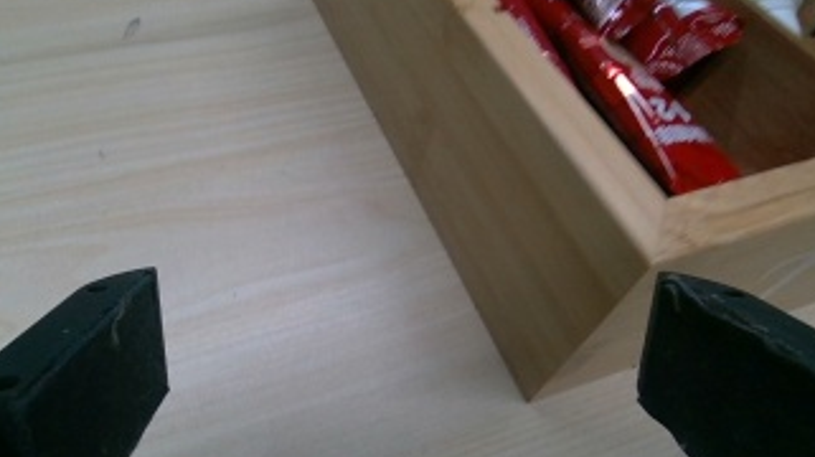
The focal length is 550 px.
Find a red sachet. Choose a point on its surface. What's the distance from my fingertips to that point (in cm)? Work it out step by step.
Where the fingertips would meet: at (399, 303), depth ≈ 11.4 cm
Red sachet: at (691, 29), depth ≈ 14.8 cm
Ahead = object depth - fingertip depth = 14.8 - 11.4 = 3.4 cm
Right of the fingertips ≈ 8.2 cm
Down from the fingertips ≈ -7.2 cm
Total distance = √(ahead² + right² + down²) = √(3.4² + 8.2² + (-7.2)²) = 11.4 cm
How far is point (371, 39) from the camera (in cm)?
20.7
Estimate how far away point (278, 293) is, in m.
0.18
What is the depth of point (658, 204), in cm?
10.7
